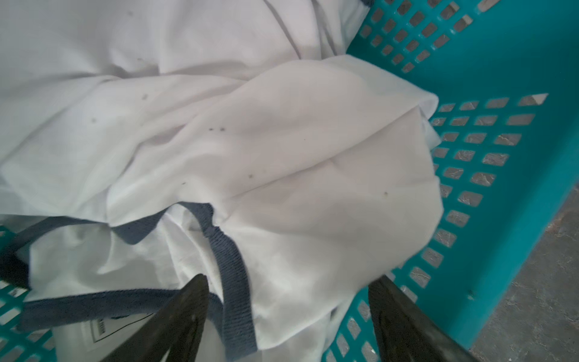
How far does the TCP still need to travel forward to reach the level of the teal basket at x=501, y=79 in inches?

Around 2.1 inches.

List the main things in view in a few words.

White fabric with dark trim, teal basket, gripper fingers, grey surface

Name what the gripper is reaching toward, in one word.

Fabric

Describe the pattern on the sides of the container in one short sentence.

Its sides have rows of small rectangular holes.

